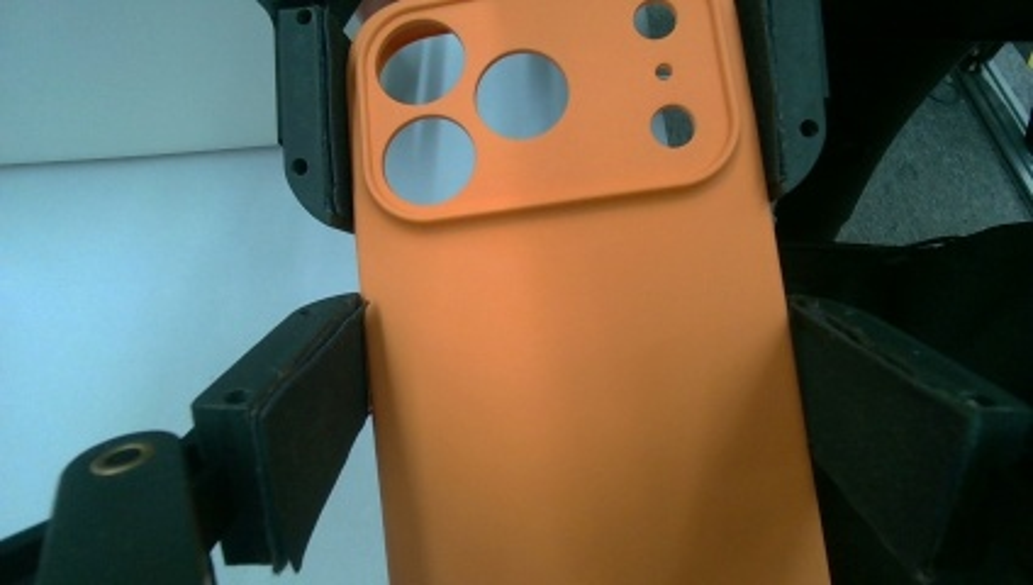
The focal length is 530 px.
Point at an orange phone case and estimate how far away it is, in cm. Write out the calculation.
Location: (590, 418)
Endpoints: (368, 315), (778, 276)
Size in pixels = sqrt((778 - 368)^2 + (315 - 276)^2) = 412 px
Physical size ≈ 6.8 cm
Depth = focal length * physical size / size in pixels = 530 * 6.8 / 412 = 8.7 cm
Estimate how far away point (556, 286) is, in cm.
8.6
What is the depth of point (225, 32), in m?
0.203
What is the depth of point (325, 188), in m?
0.090
